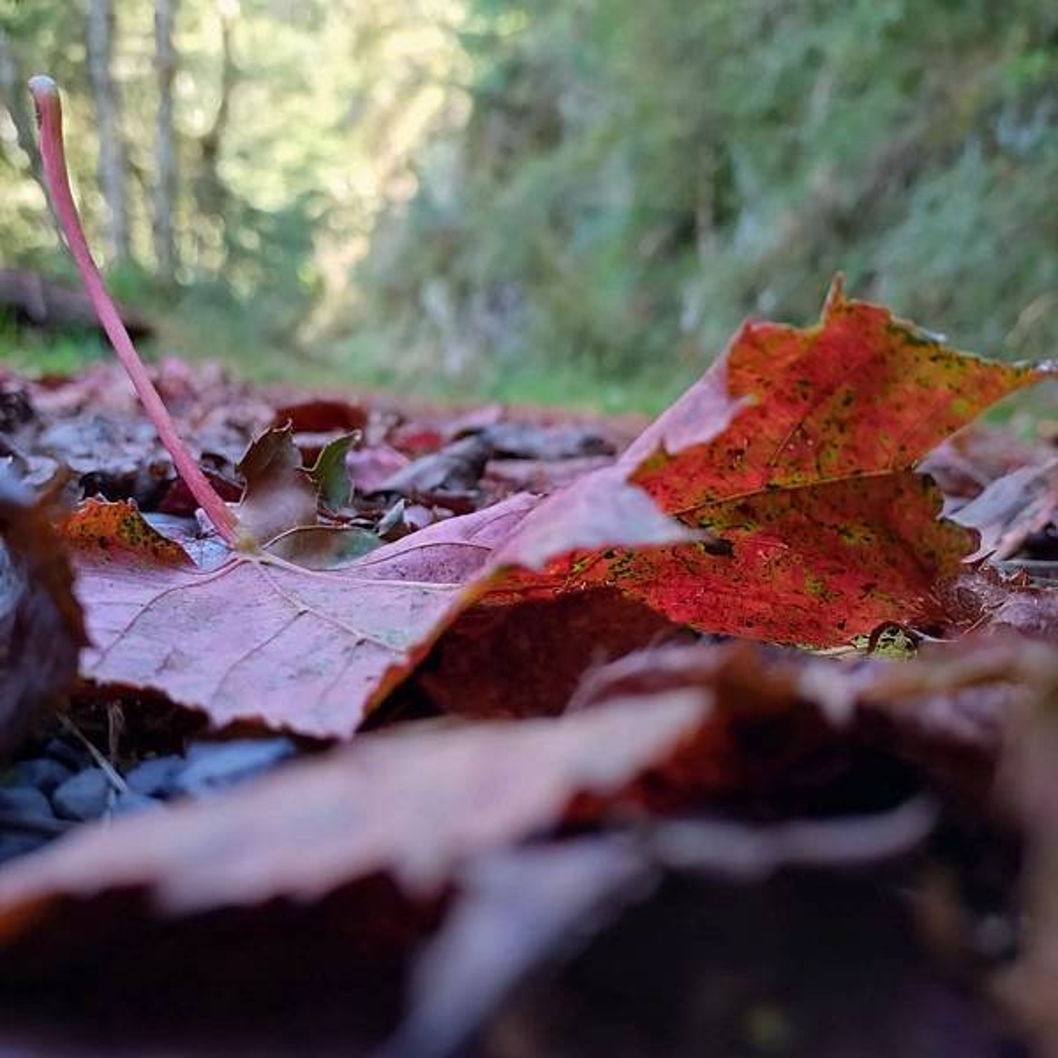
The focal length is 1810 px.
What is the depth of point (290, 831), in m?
0.20
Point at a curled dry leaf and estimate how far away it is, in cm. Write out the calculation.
Position in the image: (834, 706)
Opposite edges: (570, 706), (1025, 706)
Span in the image = 1025 − 570 = 455 px
Actual span ≈ 5.6 cm
Distance from the camera = focal length × actual span ÷ span in the image = 1810 × 5.6 ÷ 455 = 22.3 cm
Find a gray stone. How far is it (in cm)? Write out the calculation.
Position in the image: (230, 762)
Opposite edges: (177, 778), (293, 745)
Span in the image = √((293 − 177)² + (778 − 745)²) = 121 px
Actual span ≈ 1.8 cm
Distance from the camera = focal length × actual span ÷ span in the image = 1810 × 1.8 ÷ 121 = 26.9 cm
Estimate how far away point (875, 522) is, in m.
0.34
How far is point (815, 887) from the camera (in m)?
0.20
